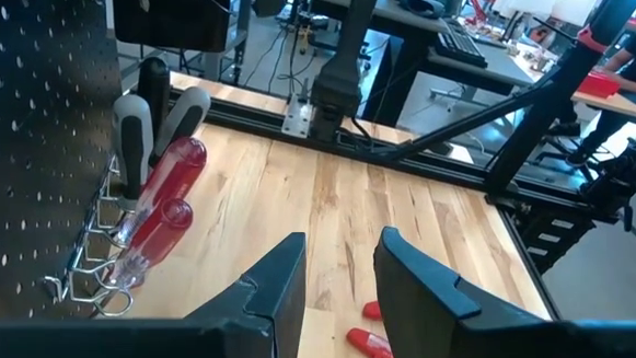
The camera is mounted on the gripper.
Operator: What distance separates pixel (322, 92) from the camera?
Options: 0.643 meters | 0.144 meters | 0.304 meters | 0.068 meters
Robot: 0.643 meters
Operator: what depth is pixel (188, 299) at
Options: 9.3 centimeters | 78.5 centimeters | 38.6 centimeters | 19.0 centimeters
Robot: 38.6 centimeters
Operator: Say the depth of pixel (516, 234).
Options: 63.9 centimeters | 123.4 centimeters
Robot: 63.9 centimeters
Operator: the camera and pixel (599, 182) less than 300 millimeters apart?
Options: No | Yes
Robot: No
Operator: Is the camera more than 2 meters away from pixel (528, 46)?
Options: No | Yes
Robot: Yes
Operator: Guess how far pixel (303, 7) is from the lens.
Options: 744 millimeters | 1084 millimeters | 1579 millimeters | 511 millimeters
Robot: 1084 millimeters
